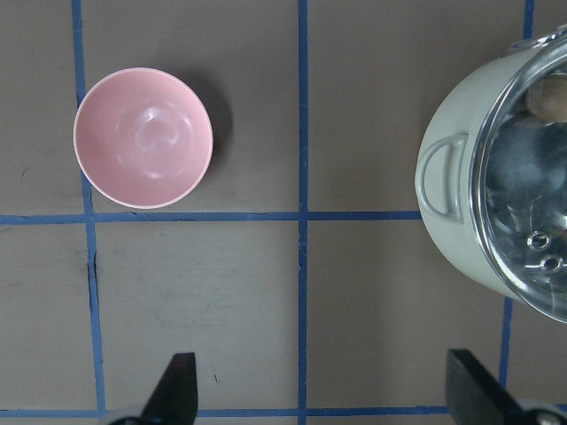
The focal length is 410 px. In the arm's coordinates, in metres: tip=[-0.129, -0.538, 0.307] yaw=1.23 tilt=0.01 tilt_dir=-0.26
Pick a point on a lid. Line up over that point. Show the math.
Lid: pixel (518, 172)
Going straight down, the gripper lands at: (296, 234)
Error right in the picture ≈ 0.225 m
Error up in the picture ≈ 0.069 m
Picture right, in the arm's axes = (cos(yaw), sin(yaw)) = (cos(1.23), sin(1.23)) = (0.334, 0.942)
Picture up, in the arm's axes = (-sin(yaw), cos(yaw)) = (-0.942, 0.334)
Move = error right * picture right + error up * picture up = 0.225 * (0.334, 0.942) + 0.069 * (-0.942, 0.334) = (0.010, 0.235) m
Target = tip + move = (-0.129, -0.538) + (0.010, 0.235) = (-0.119, -0.303) m
Length of the move = sqrt(0.010^2 + 0.235^2) = 0.235 m
Lined up before moving (within 0.02 m)? 0.235 >= 0.02, so no
